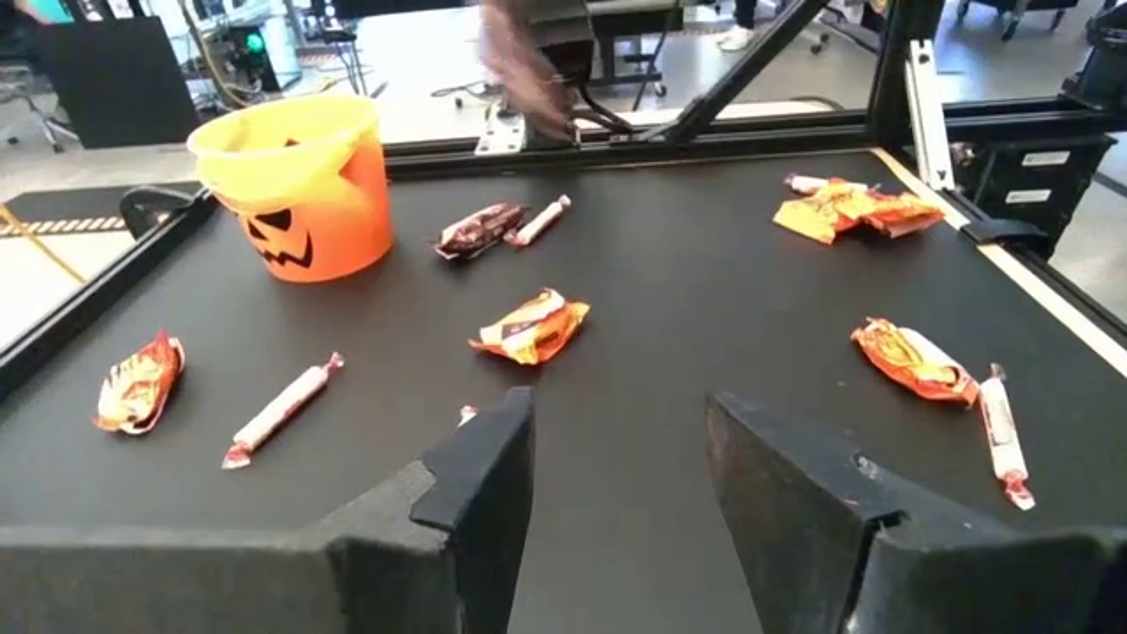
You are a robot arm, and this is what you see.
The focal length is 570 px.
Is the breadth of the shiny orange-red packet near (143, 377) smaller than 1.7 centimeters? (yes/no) No.
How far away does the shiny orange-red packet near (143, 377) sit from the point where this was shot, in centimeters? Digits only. 35.7
